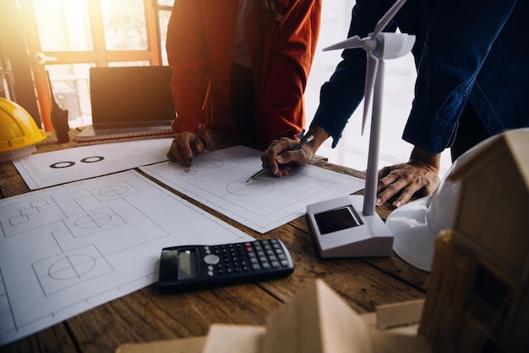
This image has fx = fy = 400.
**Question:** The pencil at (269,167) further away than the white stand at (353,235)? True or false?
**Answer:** True.

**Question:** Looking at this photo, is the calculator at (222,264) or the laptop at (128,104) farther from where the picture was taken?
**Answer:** The laptop.

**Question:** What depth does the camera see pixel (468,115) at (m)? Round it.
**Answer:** 0.83 m.

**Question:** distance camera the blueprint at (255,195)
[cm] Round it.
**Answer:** 68 cm.

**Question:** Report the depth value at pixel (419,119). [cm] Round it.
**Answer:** 69 cm.

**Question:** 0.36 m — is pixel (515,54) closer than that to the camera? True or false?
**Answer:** False.

